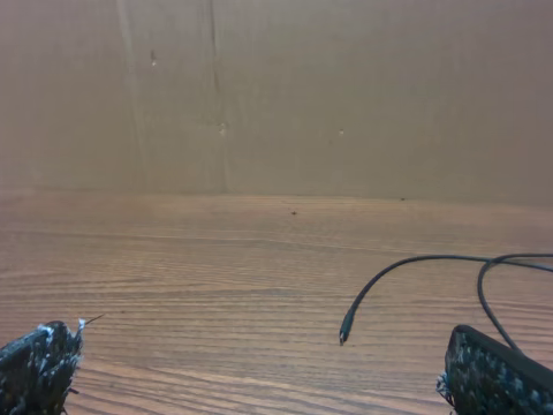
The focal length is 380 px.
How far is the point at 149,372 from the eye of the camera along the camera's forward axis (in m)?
0.311

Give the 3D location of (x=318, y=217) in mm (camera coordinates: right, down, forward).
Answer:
(62, 15, 564)

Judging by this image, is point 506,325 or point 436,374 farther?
point 506,325

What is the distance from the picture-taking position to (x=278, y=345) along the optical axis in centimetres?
33.6

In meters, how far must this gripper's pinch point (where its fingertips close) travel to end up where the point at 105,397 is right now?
0.264

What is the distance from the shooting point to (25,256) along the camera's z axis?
48.4 centimetres

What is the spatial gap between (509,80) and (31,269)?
683mm

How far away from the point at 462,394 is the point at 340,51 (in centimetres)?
52.3

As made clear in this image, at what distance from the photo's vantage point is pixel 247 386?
29.8 centimetres

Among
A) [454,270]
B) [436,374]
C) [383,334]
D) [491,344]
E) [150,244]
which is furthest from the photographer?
[150,244]

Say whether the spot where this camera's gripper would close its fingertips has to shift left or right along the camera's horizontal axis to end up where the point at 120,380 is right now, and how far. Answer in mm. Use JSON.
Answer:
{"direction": "left", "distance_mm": 126}

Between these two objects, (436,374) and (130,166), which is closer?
(436,374)

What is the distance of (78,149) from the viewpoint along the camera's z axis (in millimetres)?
660

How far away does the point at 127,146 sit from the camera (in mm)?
645

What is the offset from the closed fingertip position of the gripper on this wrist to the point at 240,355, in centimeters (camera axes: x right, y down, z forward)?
(-2.9, 9.5, 23.1)

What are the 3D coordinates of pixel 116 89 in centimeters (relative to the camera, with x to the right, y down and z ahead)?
(-26.2, -19.4, 60.3)

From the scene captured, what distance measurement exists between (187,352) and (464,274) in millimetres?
310

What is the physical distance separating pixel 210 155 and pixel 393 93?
30.4cm

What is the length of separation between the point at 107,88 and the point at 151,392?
496 mm

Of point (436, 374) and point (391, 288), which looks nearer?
point (436, 374)

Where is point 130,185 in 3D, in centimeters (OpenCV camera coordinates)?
(-26.7, -4.1, 67.7)

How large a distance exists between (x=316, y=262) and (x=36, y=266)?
0.352 meters

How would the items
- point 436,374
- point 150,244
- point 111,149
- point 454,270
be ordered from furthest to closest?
point 111,149, point 150,244, point 454,270, point 436,374

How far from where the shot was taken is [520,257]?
0.451m

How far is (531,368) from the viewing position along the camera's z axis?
7.1cm

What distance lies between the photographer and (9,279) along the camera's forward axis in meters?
0.438

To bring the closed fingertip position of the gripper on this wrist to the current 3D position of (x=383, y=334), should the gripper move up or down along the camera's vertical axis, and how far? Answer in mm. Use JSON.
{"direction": "down", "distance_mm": 82}
